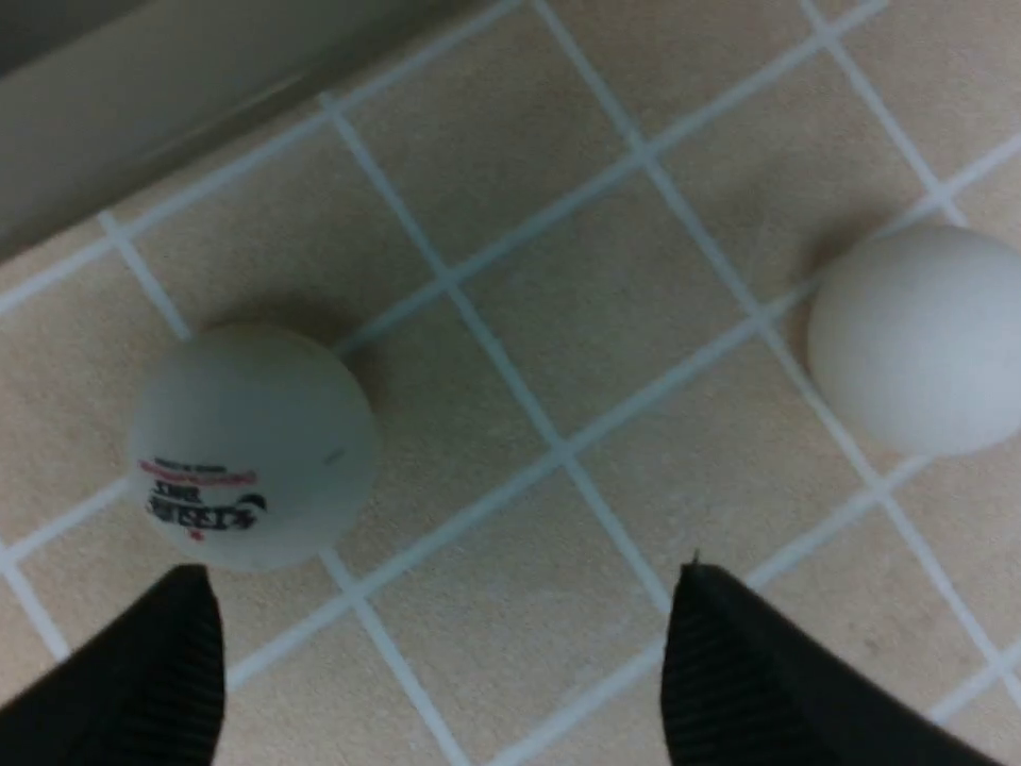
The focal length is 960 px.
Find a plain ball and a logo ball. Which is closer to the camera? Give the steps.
Plain ball: at (934, 340), depth ≈ 16.1 cm
Logo ball: at (253, 447), depth ≈ 13.9 cm
Comparison: 13.9 < 16.1
Closer to the camera: logo ball
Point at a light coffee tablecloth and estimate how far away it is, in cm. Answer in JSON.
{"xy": [593, 320], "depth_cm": 18.9}
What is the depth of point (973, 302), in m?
0.162
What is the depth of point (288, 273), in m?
0.184
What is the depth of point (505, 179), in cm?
19.1
